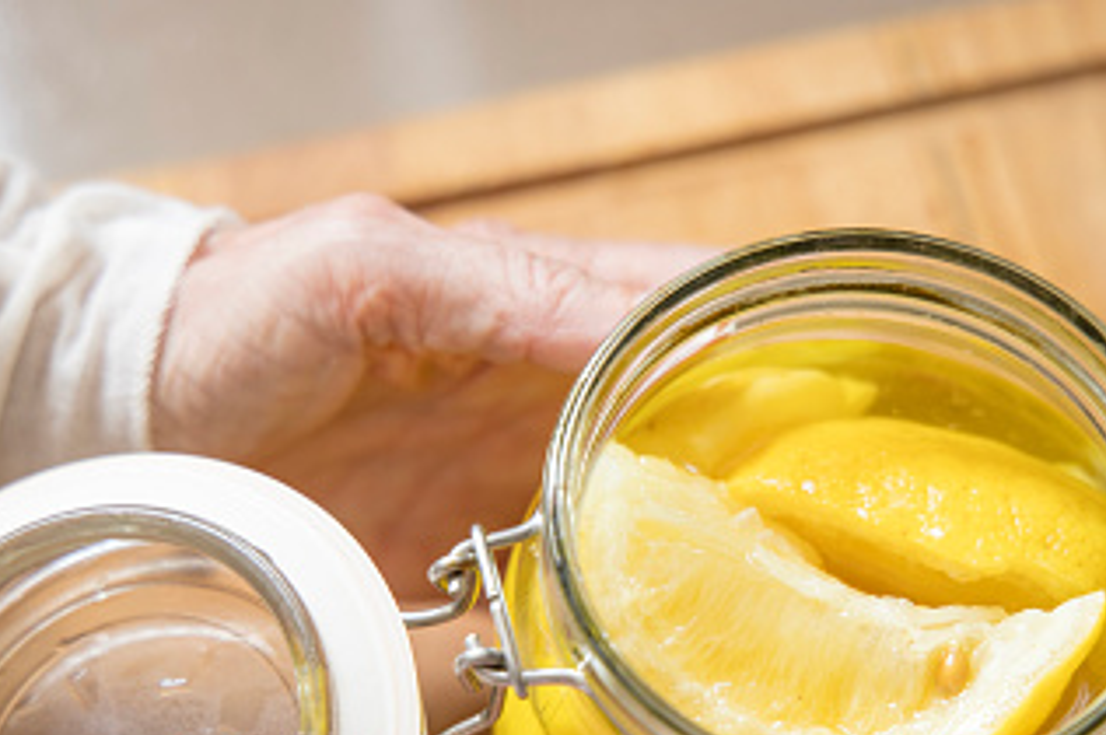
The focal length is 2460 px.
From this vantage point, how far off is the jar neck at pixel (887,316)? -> Approx. 39.8 centimetres.
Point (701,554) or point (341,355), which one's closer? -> Point (701,554).
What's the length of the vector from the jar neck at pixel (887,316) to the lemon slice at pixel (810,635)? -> Approx. 6.4 centimetres.
